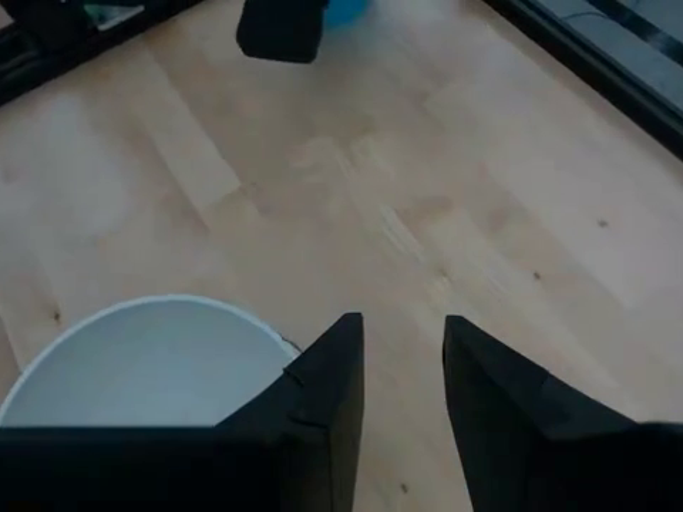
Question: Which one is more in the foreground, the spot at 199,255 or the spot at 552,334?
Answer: spot at 552,334

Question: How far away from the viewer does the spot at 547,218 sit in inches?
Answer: 14.1

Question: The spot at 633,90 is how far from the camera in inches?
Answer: 15.0

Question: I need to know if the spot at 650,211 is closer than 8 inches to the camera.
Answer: No.

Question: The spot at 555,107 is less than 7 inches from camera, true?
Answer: No.

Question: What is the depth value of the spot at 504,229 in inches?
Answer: 14.1

